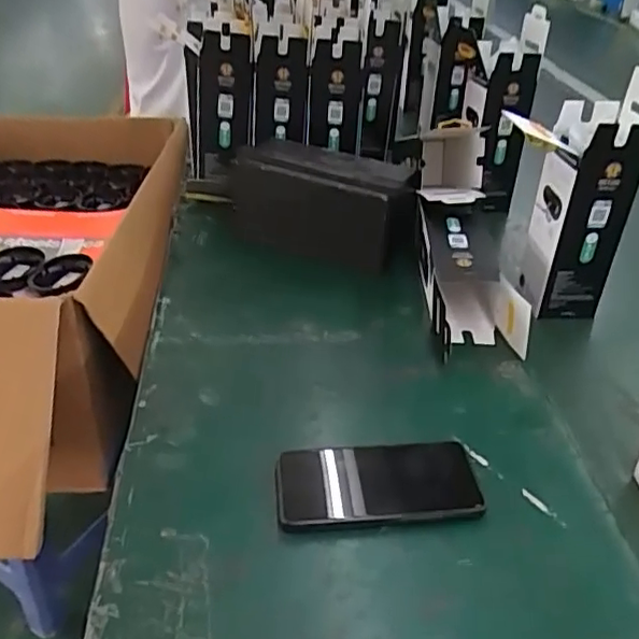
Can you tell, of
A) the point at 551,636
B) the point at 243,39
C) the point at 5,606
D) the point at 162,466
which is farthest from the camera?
the point at 5,606

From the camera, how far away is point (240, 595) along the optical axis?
45.0cm

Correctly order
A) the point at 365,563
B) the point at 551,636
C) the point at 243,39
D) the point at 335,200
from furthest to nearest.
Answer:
the point at 243,39, the point at 335,200, the point at 365,563, the point at 551,636

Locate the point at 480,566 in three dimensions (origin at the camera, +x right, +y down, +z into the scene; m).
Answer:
(0.120, 0.184, 0.479)

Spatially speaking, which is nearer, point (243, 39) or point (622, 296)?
point (243, 39)

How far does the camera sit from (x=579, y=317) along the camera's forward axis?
77.7cm

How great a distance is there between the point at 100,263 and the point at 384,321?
48.7cm

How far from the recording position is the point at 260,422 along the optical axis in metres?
0.597

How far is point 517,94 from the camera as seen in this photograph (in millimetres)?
950

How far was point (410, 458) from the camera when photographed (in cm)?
56.1

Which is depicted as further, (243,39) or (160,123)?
(160,123)

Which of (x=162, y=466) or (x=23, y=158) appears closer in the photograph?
(x=162, y=466)

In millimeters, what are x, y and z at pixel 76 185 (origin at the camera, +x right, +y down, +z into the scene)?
(-484, -267, 1286)

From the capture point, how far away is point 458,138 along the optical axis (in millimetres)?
919

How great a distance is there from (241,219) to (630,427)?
1.880 ft

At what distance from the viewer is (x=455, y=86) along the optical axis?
1210 millimetres

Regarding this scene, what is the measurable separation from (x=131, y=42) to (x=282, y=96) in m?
0.950

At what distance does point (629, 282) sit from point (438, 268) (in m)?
0.869

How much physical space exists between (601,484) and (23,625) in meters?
1.061

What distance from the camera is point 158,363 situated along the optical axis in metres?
0.660

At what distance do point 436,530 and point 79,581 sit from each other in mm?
931

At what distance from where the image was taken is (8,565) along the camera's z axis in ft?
3.813

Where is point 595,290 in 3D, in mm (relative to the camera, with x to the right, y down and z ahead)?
(327, -34, 754)
